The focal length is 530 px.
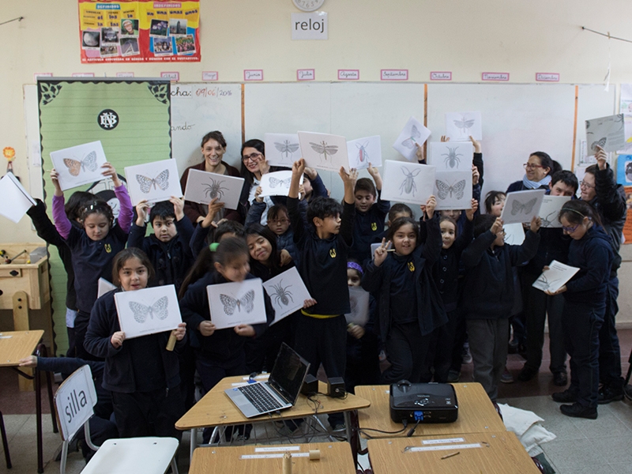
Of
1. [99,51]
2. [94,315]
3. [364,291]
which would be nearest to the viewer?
[94,315]

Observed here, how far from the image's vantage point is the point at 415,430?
214cm

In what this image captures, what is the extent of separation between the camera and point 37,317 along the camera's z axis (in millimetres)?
4797

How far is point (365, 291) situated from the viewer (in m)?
3.46

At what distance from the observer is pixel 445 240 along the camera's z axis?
340 cm

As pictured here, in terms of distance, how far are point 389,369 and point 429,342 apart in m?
0.33

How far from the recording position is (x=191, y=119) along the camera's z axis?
15.3 feet

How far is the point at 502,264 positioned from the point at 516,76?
2.27 metres

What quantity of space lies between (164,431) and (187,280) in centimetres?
81

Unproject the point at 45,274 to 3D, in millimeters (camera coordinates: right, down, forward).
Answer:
(-2202, 305, 4340)

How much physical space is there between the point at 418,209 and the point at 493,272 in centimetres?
155

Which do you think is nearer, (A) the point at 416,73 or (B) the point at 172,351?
(B) the point at 172,351

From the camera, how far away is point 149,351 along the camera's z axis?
8.85ft

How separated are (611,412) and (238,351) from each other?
2479 millimetres

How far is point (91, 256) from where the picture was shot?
3.40 metres

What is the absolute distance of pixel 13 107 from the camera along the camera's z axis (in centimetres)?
461

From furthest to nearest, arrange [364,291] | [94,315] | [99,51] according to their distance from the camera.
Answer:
1. [99,51]
2. [364,291]
3. [94,315]

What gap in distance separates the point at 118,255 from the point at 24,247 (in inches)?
94.1

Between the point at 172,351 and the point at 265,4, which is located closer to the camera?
the point at 172,351

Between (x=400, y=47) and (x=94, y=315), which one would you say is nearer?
(x=94, y=315)

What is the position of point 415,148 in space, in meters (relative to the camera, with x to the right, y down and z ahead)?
(0.87, -0.77, 4.67)

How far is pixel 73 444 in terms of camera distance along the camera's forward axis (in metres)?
3.17

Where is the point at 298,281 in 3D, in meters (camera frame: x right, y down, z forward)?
(-0.10, 0.26, 3.07)
